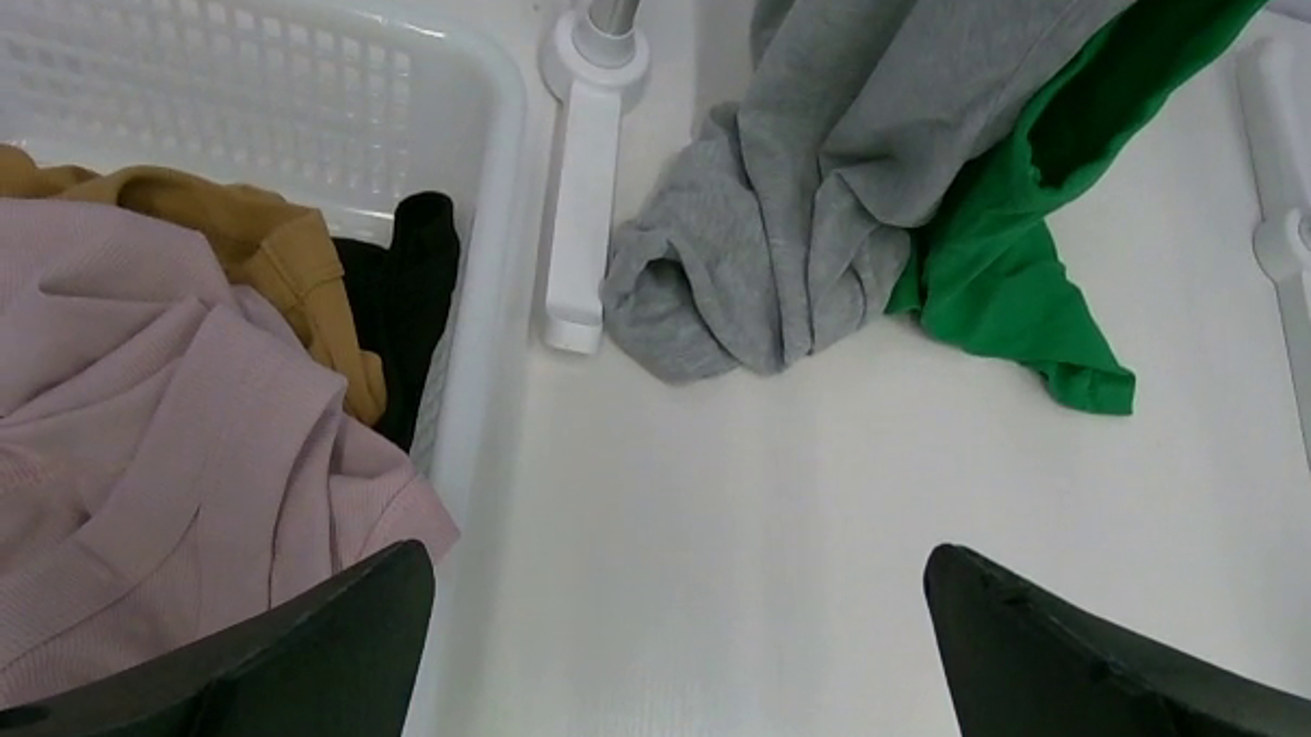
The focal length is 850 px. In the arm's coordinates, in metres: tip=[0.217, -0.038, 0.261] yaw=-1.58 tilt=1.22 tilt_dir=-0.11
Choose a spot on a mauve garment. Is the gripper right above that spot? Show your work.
Mauve garment: at (189, 477)
Going straight down, the gripper lands at: (533, 677)
Offset right in the image ≈ -0.120 m
Offset up in the image ≈ 0.046 m
Image right, in the arm's axes = (cos(yaw), sin(yaw)) = (cos(-1.58), sin(-1.58)) = (-0.009, -1.000)
Image up, in the arm's axes = (-sin(yaw), cos(yaw)) = (1.000, -0.009)
Move = offset right × image right + offset up × image up = -0.120 × (-0.009, -1.000) + 0.046 × (1.000, -0.009) = (0.047, 0.120) m
Target = tip + move = (0.217, -0.038) + (0.047, 0.120) = (0.264, 0.082) m
Distance to move = √(0.047² + 0.120²) = 0.129 m
Lined up (within 0.02 m)? 0.129 ≥ 0.02, so no
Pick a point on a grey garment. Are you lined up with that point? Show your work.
Grey garment: at (902, 37)
Going straight down, the gripper lands at: (533, 677)
Offset right in the image ≈ 0.133 m
Offset up in the image ≈ 0.278 m
Image right, in the arm's axes = (cos(yaw), sin(yaw)) = (cos(-1.58), sin(-1.58)) = (-0.009, -1.000)
Image up, in the arm's axes = (-sin(yaw), cos(yaw)) = (1.000, -0.009)
Move = offset right × image right + offset up × image up = 0.133 × (-0.009, -1.000) + 0.278 × (1.000, -0.009) = (0.277, -0.136) m
Target = tip + move = (0.217, -0.038) + (0.277, -0.136) = (0.494, -0.174) m
Distance to move = √(0.277² + (-0.136)²) = 0.309 m
Lined up (within 0.02 m)? 0.309 ≥ 0.02, so no
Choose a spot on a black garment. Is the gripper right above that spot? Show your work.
Black garment: at (401, 282)
Going straight down, the gripper lands at: (533, 677)
Offset right in the image ≈ -0.071 m
Offset up in the image ≈ 0.142 m
Image right, in the arm's axes = (cos(yaw), sin(yaw)) = (cos(-1.58), sin(-1.58)) = (-0.009, -1.000)
Image up, in the arm's axes = (-sin(yaw), cos(yaw)) = (1.000, -0.009)
Move = offset right × image right + offset up × image up = -0.071 × (-0.009, -1.000) + 0.142 × (1.000, -0.009) = (0.143, 0.070) m
Target = tip + move = (0.217, -0.038) + (0.143, 0.070) = (0.360, 0.032) m
Distance to move = √(0.143² + 0.070²) = 0.159 m
Lined up (within 0.02 m)? 0.159 ≥ 0.02, so no
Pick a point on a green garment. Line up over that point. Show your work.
Green garment: at (956, 291)
Going straight down, the gripper lands at: (533, 677)
Offset right in the image ≈ 0.204 m
Offset up in the image ≈ 0.203 m
Image right, in the arm's axes = (cos(yaw), sin(yaw)) = (cos(-1.58), sin(-1.58)) = (-0.009, -1.000)
Image up, in the arm's axes = (-sin(yaw), cos(yaw)) = (1.000, -0.009)
Move = offset right × image right + offset up × image up = 0.204 × (-0.009, -1.000) + 0.203 × (1.000, -0.009) = (0.201, -0.206) m
Target = tip + move = (0.217, -0.038) + (0.201, -0.206) = (0.418, -0.244) m
Distance to move = √(0.201² + (-0.206)²) = 0.288 m
Lined up to begin with (within 0.02 m)? 0.288 ≥ 0.02, so no
